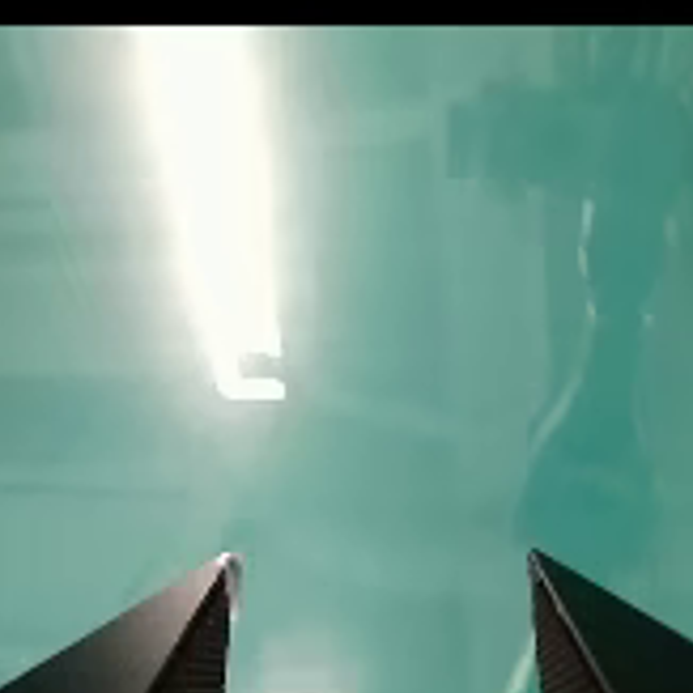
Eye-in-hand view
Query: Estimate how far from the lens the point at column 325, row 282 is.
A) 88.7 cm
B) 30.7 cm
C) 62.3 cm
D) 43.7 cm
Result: B
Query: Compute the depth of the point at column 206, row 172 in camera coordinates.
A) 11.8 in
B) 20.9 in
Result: A
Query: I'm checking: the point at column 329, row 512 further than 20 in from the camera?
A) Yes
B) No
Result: B
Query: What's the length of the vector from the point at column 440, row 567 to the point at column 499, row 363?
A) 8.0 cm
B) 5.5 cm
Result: A
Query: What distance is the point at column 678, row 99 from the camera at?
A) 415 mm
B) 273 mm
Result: B
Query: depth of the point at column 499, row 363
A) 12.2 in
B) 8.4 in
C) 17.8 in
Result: A
